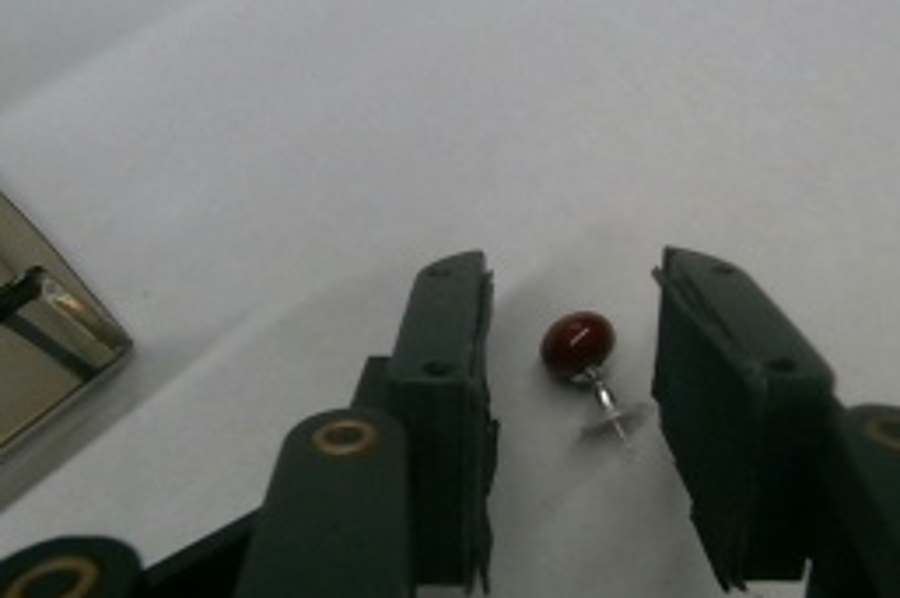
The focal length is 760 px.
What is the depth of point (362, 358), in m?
0.115
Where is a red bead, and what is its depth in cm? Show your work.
Pixel: (579, 340)
Endpoints: (551, 368), (601, 319)
Size in pixels = √((601 - 551)² + (368 - 319)²) = 70 px
True size ≈ 1.0 cm
Distance from the camera = focal length · true size / size in pixels = 760 · 1.0 / 70 = 10.9 cm
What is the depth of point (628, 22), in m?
0.145
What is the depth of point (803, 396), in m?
0.069
